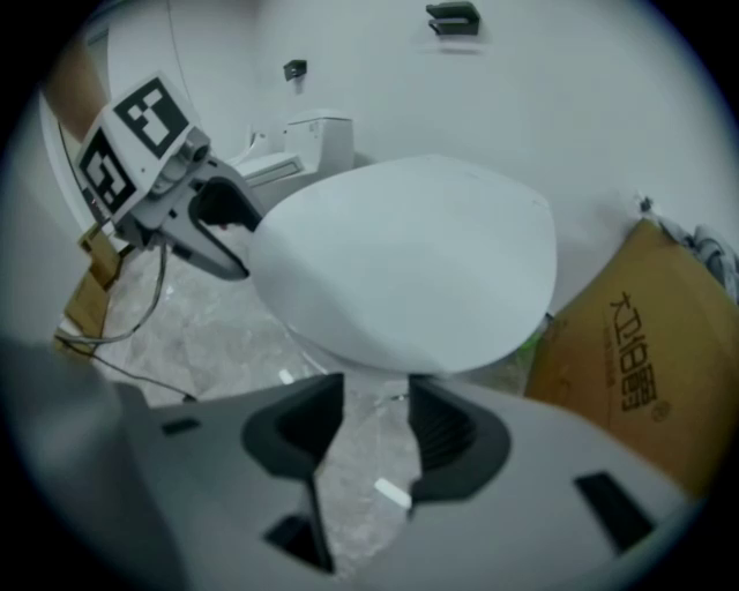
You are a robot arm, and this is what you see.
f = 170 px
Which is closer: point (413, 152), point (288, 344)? point (288, 344)
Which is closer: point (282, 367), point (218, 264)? point (218, 264)
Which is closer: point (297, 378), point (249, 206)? point (249, 206)
